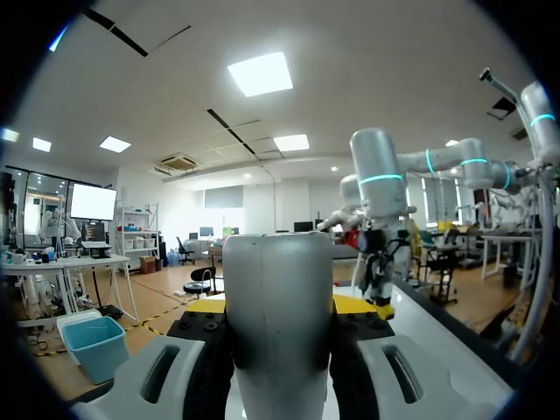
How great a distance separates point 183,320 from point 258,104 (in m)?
2.61

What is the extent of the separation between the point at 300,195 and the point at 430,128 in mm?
3616

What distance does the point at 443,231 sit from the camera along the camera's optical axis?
3.13 m

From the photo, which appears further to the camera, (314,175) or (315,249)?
(314,175)

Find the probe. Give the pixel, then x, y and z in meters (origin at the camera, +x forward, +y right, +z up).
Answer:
(278, 289), at (0.070, -0.002, -0.029)

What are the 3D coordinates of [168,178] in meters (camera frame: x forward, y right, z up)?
(4.523, -3.340, 1.083)

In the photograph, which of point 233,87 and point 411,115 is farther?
point 411,115

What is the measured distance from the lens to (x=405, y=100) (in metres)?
1.75

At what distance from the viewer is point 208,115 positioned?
222.0 centimetres

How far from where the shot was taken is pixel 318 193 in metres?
4.91

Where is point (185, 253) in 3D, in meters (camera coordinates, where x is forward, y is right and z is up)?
(4.794, -2.865, -1.076)

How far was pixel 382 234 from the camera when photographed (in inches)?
12.39

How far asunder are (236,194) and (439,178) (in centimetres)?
564.7

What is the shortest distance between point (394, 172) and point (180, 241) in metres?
5.61

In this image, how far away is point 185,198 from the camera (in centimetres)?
530.0

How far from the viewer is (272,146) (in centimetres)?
350.9

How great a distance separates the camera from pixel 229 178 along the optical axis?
4867 millimetres

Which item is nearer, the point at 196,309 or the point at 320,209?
the point at 196,309
